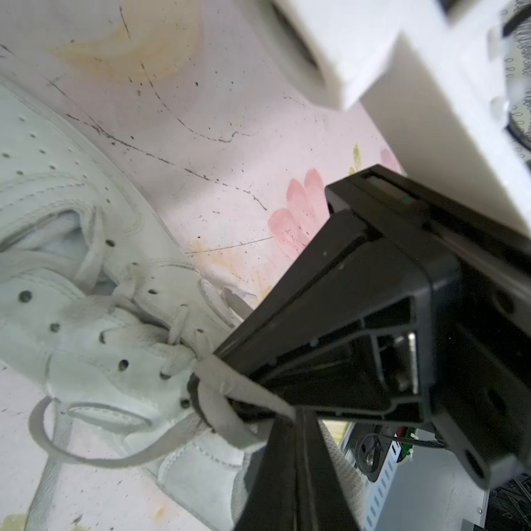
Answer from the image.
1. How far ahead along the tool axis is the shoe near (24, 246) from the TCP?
32 mm in the pointing direction.
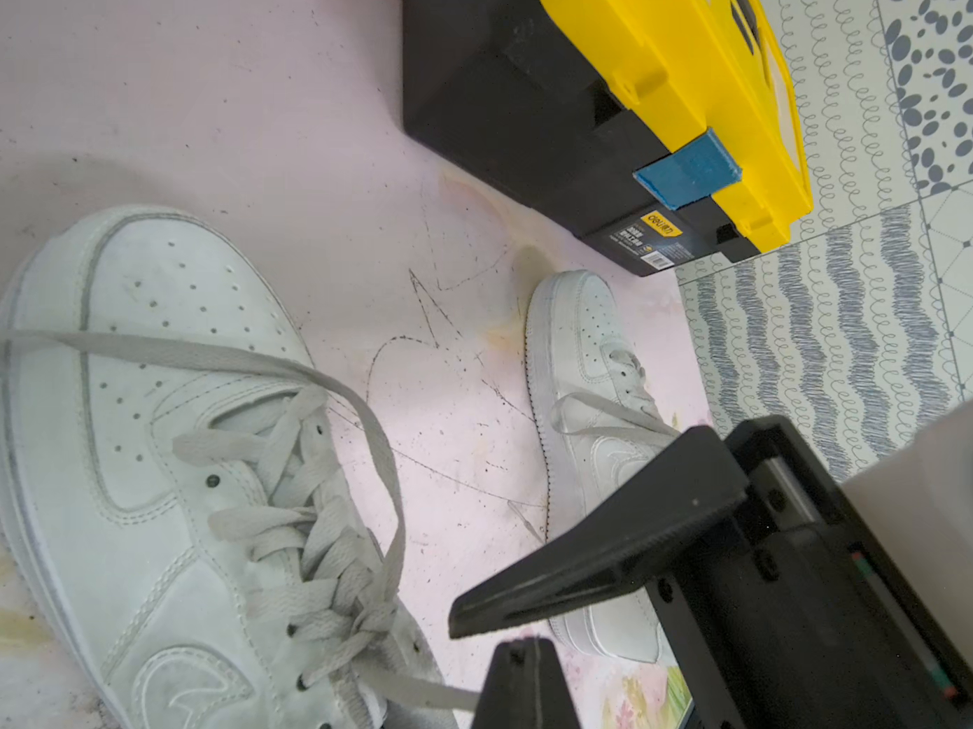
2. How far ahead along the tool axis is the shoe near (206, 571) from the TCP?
46 mm in the pointing direction.
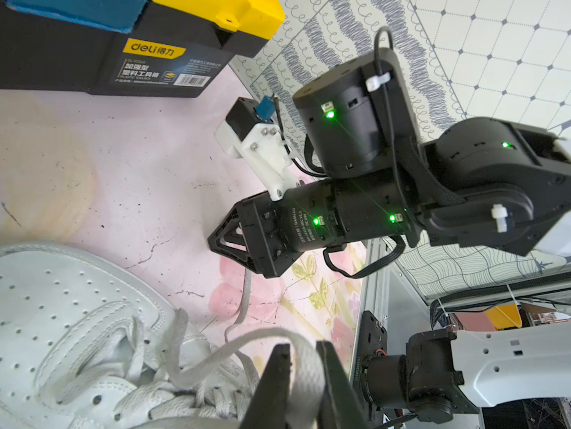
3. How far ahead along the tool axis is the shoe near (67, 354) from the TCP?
28 mm in the pointing direction.
